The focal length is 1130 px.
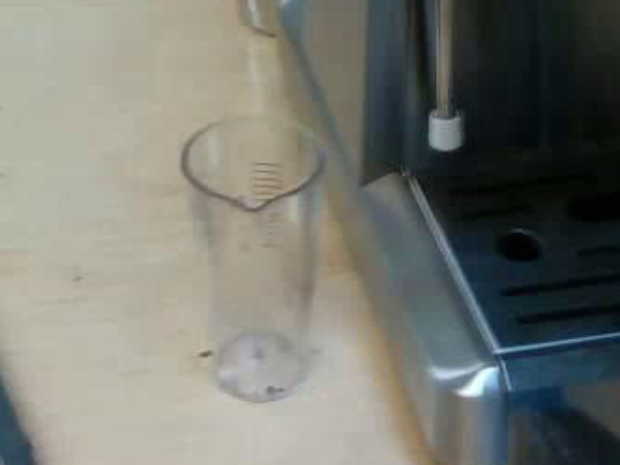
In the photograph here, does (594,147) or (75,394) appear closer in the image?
(75,394)

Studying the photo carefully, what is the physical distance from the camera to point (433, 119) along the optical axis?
1.555 feet

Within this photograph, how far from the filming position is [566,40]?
48.1cm

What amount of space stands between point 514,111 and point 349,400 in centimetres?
14.2

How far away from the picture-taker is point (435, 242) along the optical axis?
0.471 m

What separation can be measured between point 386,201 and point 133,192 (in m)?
0.153

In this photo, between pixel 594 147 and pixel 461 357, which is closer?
pixel 461 357

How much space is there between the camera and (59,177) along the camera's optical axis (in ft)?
1.941

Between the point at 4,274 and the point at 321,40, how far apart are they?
0.619ft

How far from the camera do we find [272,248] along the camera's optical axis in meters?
0.419

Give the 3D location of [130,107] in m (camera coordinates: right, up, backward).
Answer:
(-0.102, 0.071, -0.640)

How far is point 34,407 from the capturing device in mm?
473

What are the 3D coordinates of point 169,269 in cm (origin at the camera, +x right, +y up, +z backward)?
(-6.7, -1.7, -53.9)

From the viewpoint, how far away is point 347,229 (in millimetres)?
532

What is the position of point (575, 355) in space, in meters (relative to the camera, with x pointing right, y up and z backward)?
(0.097, -0.045, -0.426)

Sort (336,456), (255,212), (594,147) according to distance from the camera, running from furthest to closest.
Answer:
(594,147) → (336,456) → (255,212)

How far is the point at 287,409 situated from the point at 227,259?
84 mm

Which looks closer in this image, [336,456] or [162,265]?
[336,456]

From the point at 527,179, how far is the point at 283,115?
0.178 meters

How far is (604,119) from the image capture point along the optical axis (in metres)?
0.513

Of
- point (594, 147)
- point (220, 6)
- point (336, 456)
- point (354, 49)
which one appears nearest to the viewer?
point (336, 456)

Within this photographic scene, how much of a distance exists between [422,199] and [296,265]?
80 millimetres

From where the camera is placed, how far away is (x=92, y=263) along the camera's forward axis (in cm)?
54.1
